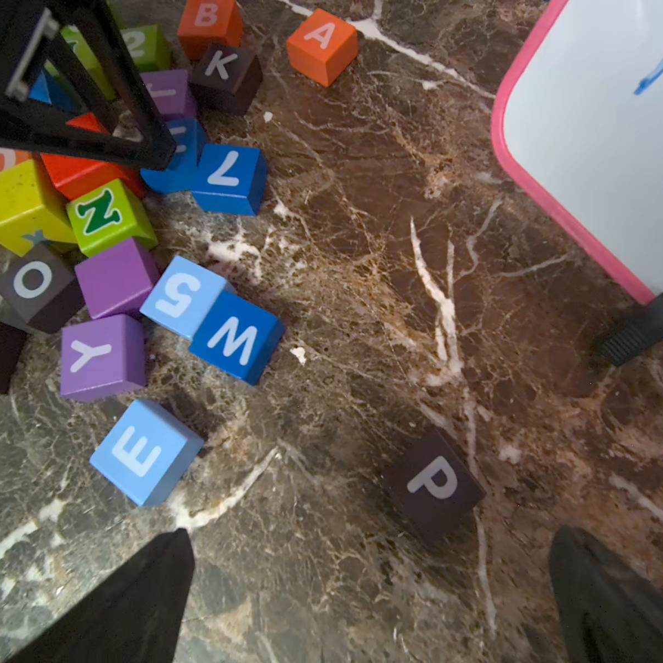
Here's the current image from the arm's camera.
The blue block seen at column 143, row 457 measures 0.033m across.
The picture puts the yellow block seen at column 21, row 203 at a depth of 0.170m.
